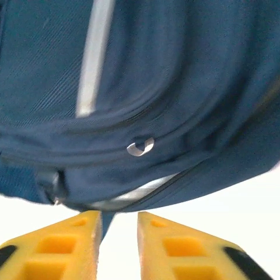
[request] How deep is the metal eyelet at (x=140, y=147) relative to the fingertips, in the gripper's pointing direction?
[1] 6 centimeters
[2] 8 centimeters
[3] 3 centimeters
[4] 4 centimeters
[reply] [1] 6 centimeters
[request] The metal eyelet at (x=140, y=147) sits on which side of the fingers, left or right?
[1] right
[2] left
[reply] [1] right
